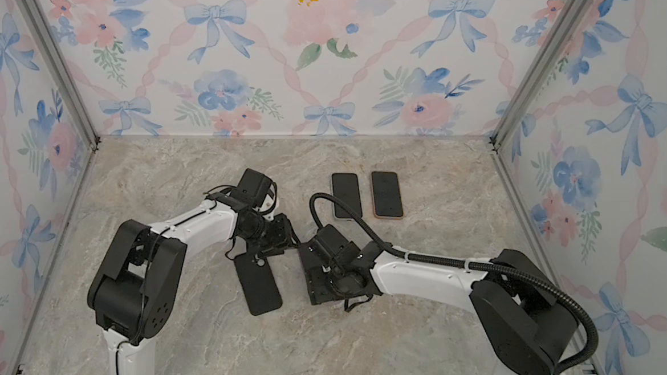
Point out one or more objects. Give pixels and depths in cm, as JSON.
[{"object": "blue phone black screen", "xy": [346, 193], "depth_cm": 110.3}, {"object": "black phone", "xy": [387, 203], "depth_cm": 108.6}]
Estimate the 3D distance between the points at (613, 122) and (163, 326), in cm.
94.1
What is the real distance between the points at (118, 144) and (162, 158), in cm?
14.8
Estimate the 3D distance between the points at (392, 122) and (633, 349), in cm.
73.3
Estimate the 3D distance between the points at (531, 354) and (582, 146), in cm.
68.3
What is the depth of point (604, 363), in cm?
88.5
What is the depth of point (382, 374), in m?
0.834
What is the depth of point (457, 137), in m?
1.252
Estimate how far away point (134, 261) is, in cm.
57.0
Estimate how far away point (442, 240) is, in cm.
102.3
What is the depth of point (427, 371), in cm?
84.0
